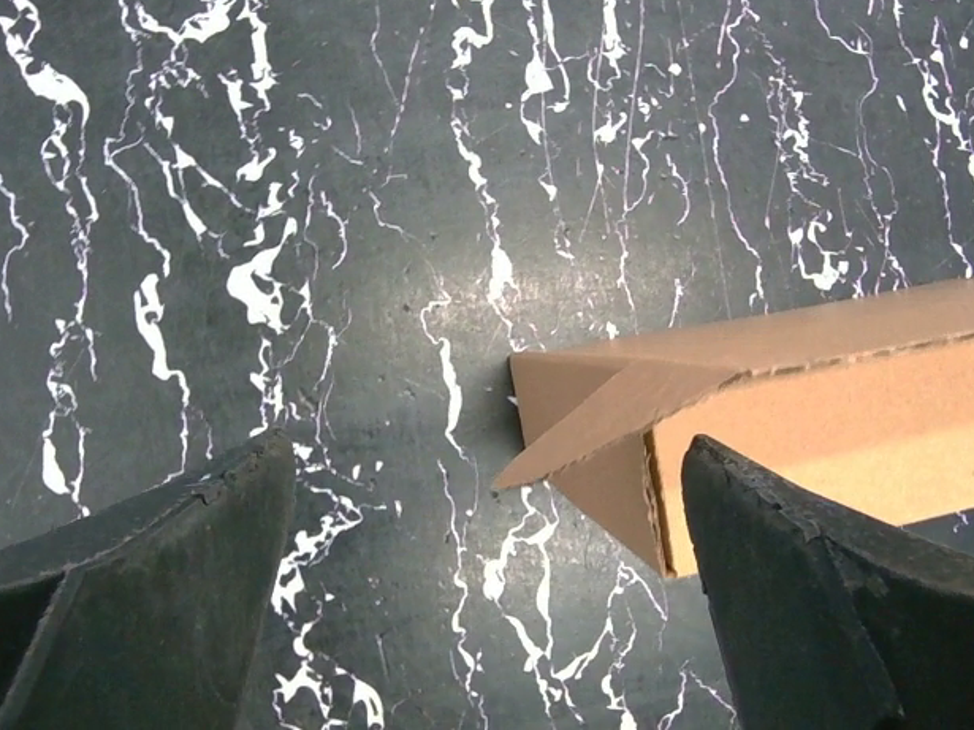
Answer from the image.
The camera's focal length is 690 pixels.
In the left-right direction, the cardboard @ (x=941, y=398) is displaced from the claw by 13.2 centimeters right.
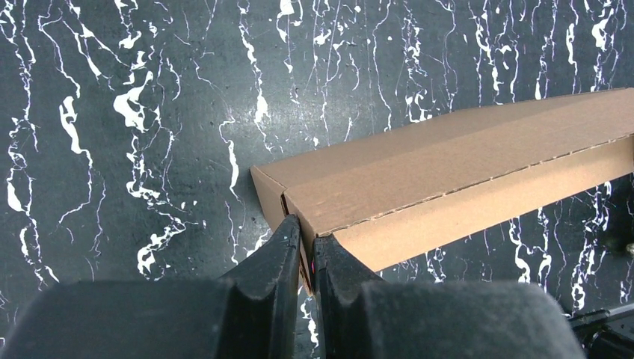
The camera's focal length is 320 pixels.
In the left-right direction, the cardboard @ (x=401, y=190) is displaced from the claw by 4.8 centimeters right.
